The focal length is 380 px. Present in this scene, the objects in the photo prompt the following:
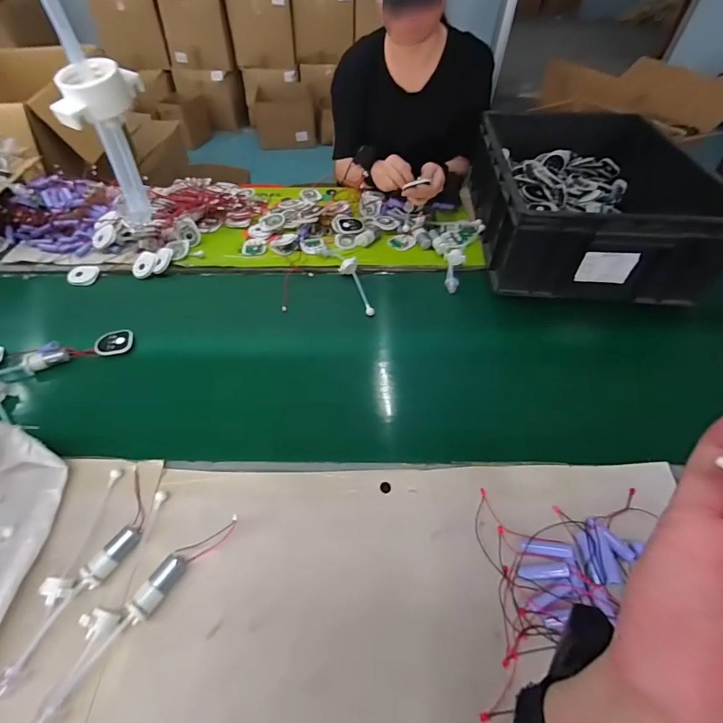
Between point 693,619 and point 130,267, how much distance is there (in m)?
0.921

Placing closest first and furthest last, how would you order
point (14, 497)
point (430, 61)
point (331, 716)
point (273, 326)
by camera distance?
point (331, 716)
point (14, 497)
point (273, 326)
point (430, 61)

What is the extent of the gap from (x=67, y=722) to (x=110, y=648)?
0.057 metres

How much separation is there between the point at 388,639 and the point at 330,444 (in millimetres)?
312

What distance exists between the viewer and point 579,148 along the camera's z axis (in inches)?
38.23

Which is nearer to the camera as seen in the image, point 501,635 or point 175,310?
point 501,635

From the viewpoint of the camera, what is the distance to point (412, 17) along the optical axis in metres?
0.733

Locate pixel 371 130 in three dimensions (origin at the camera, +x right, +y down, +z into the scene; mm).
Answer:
(25, -650, 1025)

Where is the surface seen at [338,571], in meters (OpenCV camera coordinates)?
(-0.028, 0.226, 0.438)

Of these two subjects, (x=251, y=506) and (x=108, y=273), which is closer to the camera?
(x=251, y=506)

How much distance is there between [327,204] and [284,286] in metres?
0.344

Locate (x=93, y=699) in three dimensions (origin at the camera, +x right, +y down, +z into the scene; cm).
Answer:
(-25.9, 32.1, 37.9)

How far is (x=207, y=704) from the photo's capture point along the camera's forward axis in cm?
38.2

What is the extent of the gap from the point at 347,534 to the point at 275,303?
419 mm

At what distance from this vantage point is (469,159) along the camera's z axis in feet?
3.338

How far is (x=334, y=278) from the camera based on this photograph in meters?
0.757

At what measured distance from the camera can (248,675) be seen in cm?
39.2

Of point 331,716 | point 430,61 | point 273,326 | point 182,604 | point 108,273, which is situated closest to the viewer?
point 331,716

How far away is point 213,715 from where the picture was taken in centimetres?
37.7

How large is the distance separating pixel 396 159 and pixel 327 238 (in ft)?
0.726

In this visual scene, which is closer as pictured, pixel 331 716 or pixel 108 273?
pixel 331 716

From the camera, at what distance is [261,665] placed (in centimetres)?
39.6

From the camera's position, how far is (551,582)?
1.443 feet
